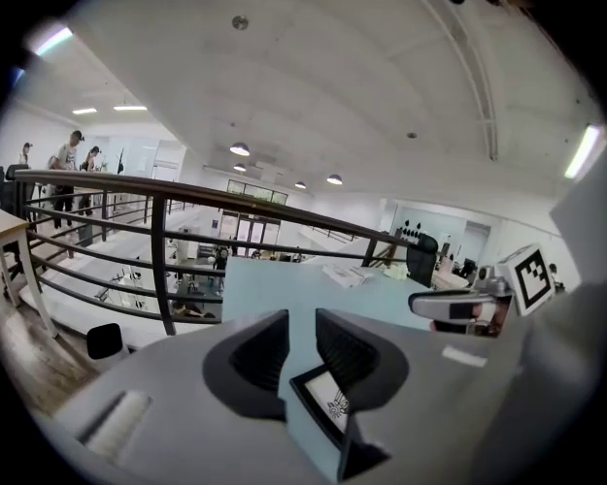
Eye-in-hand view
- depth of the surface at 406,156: 10 ft
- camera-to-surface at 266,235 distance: 22 ft
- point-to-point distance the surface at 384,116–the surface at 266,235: 20 ft
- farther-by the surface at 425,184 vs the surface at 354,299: 7 ft
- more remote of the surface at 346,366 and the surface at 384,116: the surface at 384,116
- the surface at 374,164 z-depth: 13 ft
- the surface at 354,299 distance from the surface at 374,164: 15 ft
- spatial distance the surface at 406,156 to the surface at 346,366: 15 ft
